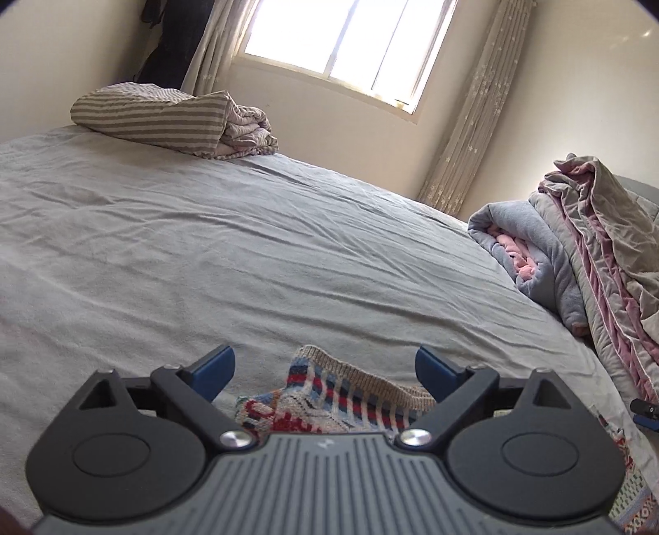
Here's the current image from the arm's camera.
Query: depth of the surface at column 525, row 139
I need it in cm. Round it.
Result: 159 cm
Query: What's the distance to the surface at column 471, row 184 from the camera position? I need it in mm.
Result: 2090 mm
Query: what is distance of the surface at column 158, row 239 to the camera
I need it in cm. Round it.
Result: 31 cm
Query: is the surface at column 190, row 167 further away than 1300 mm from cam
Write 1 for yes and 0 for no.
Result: 0
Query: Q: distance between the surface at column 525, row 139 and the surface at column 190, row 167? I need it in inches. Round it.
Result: 81 in
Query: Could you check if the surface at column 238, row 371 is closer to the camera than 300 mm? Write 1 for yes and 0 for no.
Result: 1
